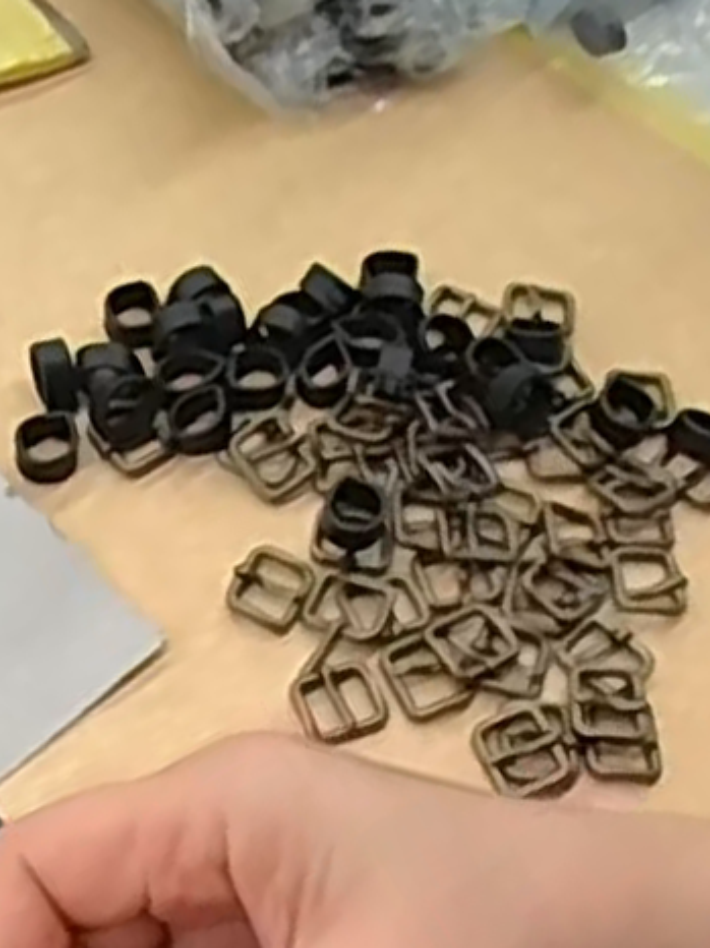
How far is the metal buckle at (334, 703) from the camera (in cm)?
37.5
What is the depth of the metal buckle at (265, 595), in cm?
39.5
